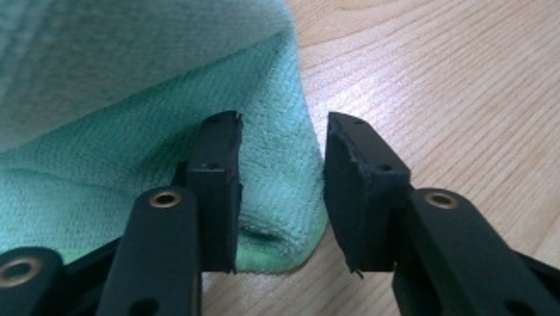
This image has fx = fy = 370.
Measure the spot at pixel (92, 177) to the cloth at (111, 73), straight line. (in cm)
~3.0 centimetres
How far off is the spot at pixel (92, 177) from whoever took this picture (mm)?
~94 millimetres
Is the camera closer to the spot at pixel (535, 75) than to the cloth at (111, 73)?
no
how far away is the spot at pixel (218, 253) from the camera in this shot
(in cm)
~7.8 centimetres
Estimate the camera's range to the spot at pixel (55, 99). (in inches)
~2.8 inches
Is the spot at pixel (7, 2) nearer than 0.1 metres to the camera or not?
yes
